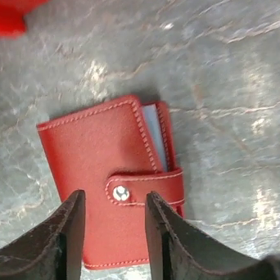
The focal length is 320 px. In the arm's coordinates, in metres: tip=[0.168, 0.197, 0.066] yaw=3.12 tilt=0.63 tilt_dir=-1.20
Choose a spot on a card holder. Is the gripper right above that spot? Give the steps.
Card holder: pixel (105, 185)
Where the gripper would land: (131, 173)
Offset right in the picture ≈ -0.016 m
Offset up in the picture ≈ -0.009 m
Picture right, in the arm's axes = (cos(yaw), sin(yaw)) = (cos(3.12), sin(3.12)) = (-1.000, 0.022)
Picture up, in the arm's axes = (-sin(yaw), cos(yaw)) = (-0.022, -1.000)
Move = offset right × picture right + offset up × picture up = -0.016 × (-1.000, 0.022) + (-0.009) × (-0.022, -1.000) = (0.016, 0.009) m
New position = tip + move = (0.168, 0.197) + (0.016, 0.009) = (0.184, 0.206) m
Distance to move = √(0.016² + 0.009²) = 0.018 m
Lined up (within 0.02 m)? 0.018 < 0.02, so yes
